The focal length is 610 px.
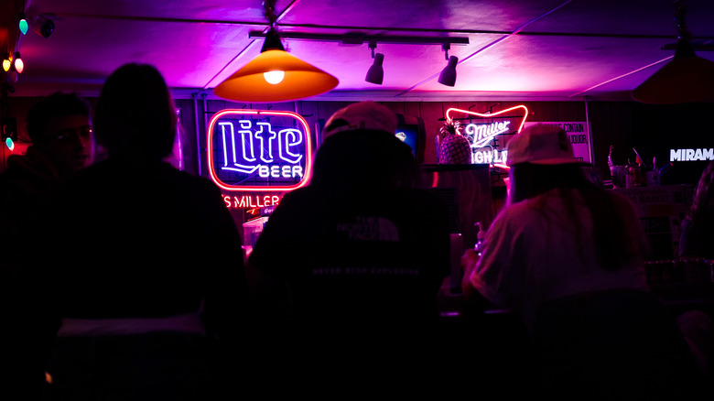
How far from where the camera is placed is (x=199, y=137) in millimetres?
7203

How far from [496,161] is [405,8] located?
3.90m

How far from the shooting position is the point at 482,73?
7.05 m

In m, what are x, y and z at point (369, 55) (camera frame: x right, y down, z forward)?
(0.12, -1.43, 5.98)

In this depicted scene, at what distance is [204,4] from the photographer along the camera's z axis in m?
4.40

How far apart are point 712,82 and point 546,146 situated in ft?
4.96

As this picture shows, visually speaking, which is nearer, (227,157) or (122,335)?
(122,335)

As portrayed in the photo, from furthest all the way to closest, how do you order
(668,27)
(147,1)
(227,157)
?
(227,157) → (668,27) → (147,1)

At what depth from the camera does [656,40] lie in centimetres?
600

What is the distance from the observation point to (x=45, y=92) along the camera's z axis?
21.9 ft

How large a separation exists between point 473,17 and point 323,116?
3.05 metres

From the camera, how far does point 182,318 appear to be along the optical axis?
161 cm

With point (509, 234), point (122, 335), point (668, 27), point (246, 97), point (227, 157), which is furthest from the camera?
point (227, 157)

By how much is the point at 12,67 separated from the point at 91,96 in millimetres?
2662

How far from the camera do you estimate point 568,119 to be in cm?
879

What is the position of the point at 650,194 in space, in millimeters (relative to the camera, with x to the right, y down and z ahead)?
(2434, -49, 5031)

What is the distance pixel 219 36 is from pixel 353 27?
3.76ft

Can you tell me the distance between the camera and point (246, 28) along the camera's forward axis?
500cm

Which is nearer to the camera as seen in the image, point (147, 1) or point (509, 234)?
point (509, 234)

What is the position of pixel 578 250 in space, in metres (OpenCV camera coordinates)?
(0.77, 0.17, 2.11)

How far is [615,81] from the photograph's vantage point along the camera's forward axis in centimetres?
779

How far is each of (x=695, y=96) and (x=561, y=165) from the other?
1483mm
